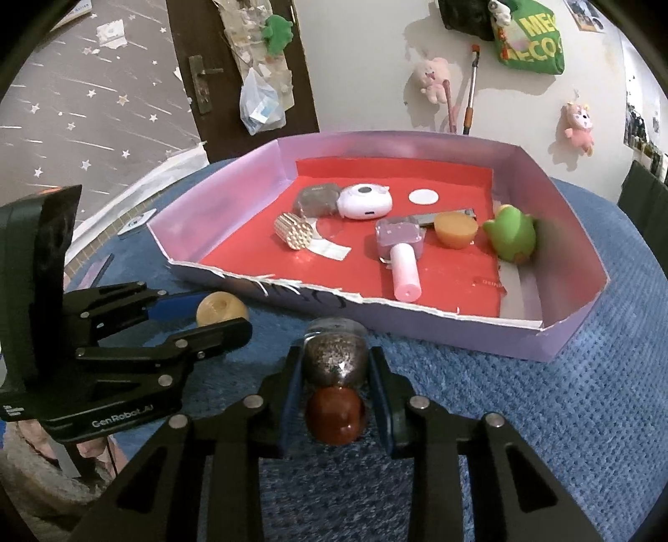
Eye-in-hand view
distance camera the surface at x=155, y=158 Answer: 54.8cm
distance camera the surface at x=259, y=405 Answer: 7.4cm
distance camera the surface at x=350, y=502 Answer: 8.5cm
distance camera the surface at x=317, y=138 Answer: 28.6cm
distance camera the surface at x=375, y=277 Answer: 17.9cm
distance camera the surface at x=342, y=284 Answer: 17.9cm
